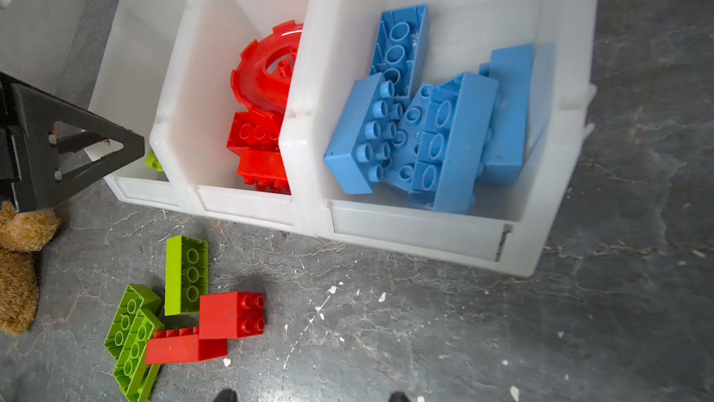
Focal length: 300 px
**Give the 3D distance separating the red lego at (232, 313) and the blue lego at (358, 147). A rough figure will do. Reply in plain English.**
Straight-line distance, the red lego at (232, 313) to the blue lego at (358, 147): 14 centimeters.

**real length of the red lego at (232, 313)? A rough figure will do. Use a full sentence.**
Measured end to end, the red lego at (232, 313) is approximately 5 centimeters.

**For a 5.4 centimeters opening, is the green lego at (185, 250) narrow enough? (Y/N)**
Y

**What's the distance from my viewpoint to the red lego at (232, 313)? A rough figure will do. Use a full sentence.**
By my estimate, the red lego at (232, 313) is 22 centimeters from the camera.

**What distance separates the green lego at (185, 250) from the camera? A rough figure will do. Use a full sentence.**
From where the picture was taken, the green lego at (185, 250) is about 26 centimeters away.

**Depth to the blue lego at (358, 147), please. A rough figure will do. Tell me briefly.**
The depth of the blue lego at (358, 147) is 16 centimeters.

